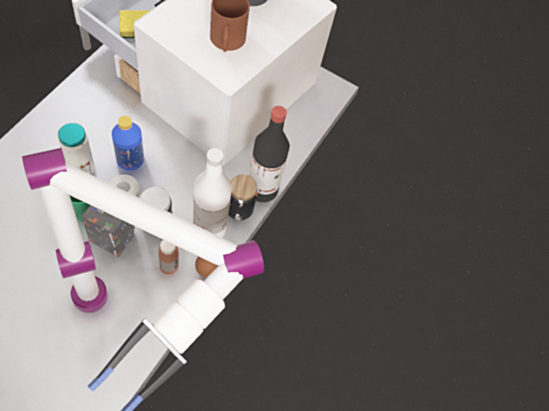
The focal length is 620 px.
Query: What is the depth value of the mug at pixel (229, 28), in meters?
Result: 1.24 metres
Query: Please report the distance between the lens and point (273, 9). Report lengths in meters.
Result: 1.39 metres
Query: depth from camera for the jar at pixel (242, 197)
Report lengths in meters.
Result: 1.33 metres
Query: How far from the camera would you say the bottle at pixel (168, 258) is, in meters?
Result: 1.27 metres
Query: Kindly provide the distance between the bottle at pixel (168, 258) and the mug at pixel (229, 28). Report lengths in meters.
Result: 0.48 metres
